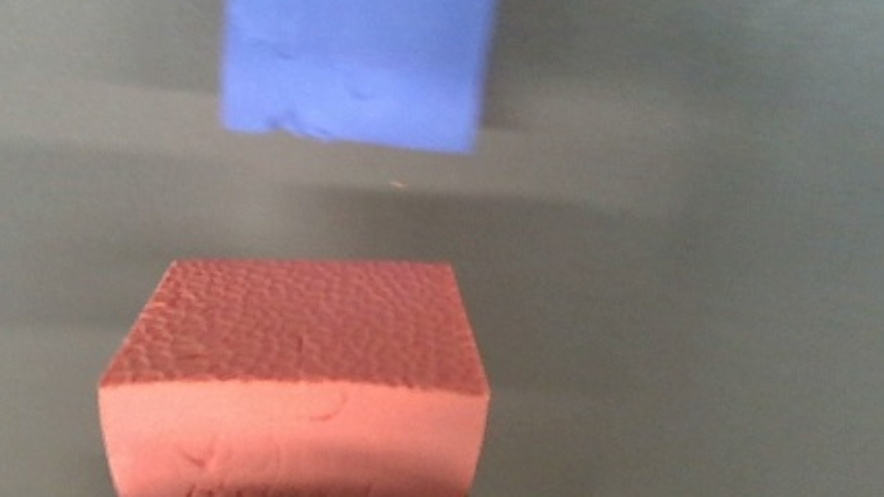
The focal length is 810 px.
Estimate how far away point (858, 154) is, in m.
0.255
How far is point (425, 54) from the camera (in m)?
0.187
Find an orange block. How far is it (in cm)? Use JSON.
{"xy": [295, 404], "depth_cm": 12.2}
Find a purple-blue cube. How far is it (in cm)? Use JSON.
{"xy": [359, 5], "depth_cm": 18.2}
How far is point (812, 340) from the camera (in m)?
0.281
